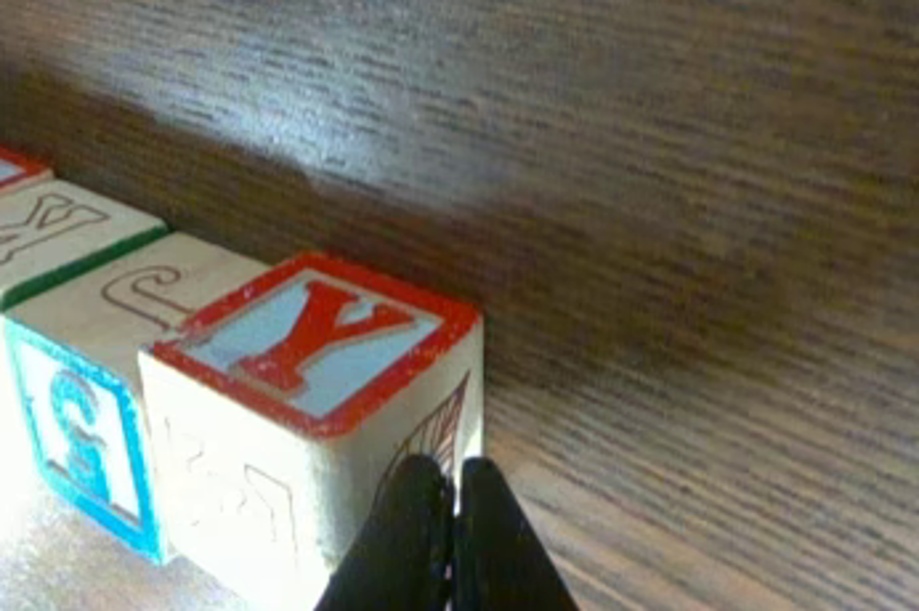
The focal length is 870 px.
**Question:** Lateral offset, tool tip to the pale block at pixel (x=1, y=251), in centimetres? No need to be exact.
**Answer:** left 7

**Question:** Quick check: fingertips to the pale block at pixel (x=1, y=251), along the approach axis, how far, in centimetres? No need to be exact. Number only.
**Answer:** 4

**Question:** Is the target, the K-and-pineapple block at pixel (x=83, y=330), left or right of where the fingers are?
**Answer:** left

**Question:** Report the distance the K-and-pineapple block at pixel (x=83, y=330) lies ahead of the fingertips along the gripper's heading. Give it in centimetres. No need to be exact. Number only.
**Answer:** 2

